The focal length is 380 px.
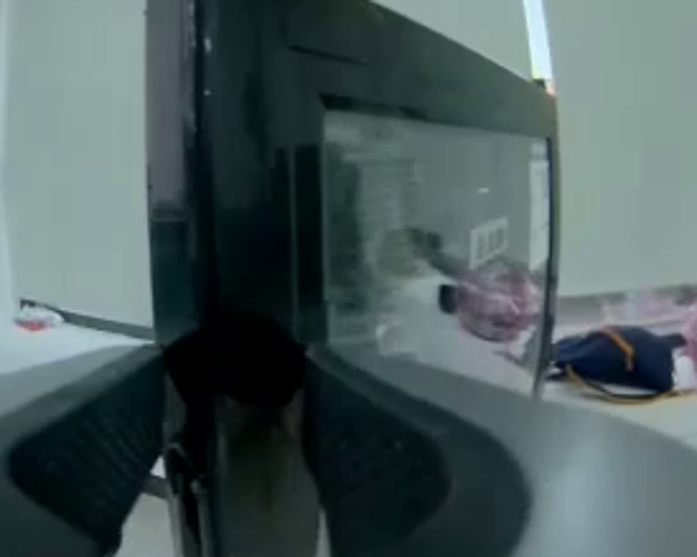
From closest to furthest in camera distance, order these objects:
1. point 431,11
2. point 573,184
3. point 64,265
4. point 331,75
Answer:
1. point 331,75
2. point 431,11
3. point 573,184
4. point 64,265

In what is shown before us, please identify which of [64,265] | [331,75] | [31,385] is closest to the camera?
[31,385]

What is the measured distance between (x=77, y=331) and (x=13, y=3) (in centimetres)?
130.8

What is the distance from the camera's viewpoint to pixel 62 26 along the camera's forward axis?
0.857 metres

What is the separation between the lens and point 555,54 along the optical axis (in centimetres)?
88.7

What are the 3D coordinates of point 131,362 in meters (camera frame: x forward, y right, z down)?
(0.094, -0.055, 0.025)

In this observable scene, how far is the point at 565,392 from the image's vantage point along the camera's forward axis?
1.070 metres

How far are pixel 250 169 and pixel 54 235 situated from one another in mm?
1403

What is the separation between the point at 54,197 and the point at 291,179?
137.6 centimetres

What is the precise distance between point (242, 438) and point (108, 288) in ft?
4.208

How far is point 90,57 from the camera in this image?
89.7 centimetres

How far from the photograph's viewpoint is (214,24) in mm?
77

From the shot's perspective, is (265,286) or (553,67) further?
(553,67)

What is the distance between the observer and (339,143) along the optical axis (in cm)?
11.3

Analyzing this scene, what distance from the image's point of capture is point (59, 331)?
1.199 metres

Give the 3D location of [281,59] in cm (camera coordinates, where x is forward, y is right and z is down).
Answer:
(9.2, -1.6, -5.9)

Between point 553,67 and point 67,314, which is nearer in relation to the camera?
point 553,67

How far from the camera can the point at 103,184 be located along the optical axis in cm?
103.3

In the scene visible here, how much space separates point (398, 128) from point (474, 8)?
1017mm

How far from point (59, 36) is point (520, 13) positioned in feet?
4.783

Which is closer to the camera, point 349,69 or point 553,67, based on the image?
point 349,69

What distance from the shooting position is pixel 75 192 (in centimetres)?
104.3

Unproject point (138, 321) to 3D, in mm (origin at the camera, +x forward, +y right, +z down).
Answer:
(1181, -674, 176)
